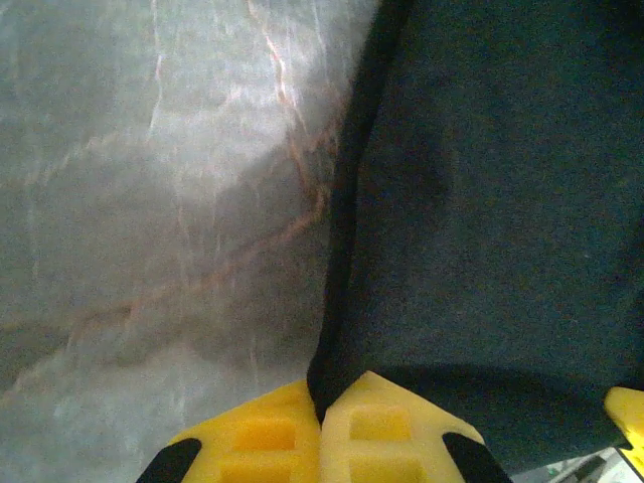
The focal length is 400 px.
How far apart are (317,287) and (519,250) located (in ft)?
0.30

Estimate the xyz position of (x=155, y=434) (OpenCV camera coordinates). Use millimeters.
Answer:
(-42, 50, 103)

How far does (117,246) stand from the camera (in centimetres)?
8.2

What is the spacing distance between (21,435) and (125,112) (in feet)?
0.24

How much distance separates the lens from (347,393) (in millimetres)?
79

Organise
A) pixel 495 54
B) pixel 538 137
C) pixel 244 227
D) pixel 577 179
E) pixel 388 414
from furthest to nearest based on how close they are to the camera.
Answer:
pixel 577 179, pixel 538 137, pixel 495 54, pixel 244 227, pixel 388 414

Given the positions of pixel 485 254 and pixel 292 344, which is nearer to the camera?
pixel 292 344

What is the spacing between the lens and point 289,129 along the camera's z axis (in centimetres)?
9.4

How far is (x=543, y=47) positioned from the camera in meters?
0.13

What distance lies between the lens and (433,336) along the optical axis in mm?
153

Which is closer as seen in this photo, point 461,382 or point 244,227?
point 244,227

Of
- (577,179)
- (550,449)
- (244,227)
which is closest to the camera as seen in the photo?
(244,227)

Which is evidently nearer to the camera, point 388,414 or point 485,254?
point 388,414

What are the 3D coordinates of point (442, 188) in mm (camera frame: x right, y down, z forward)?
(41, -17, 128)

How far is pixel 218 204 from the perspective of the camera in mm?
91

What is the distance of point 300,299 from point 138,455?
0.06 m

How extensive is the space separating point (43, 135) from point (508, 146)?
0.436 ft

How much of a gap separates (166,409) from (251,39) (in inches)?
3.61

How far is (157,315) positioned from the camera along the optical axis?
0.301ft

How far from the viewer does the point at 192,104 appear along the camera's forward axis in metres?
0.08

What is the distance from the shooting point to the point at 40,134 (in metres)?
0.07

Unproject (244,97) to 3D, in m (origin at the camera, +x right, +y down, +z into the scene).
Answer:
(-0.016, -0.032, 0.086)

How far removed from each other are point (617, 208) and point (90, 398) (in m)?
0.22
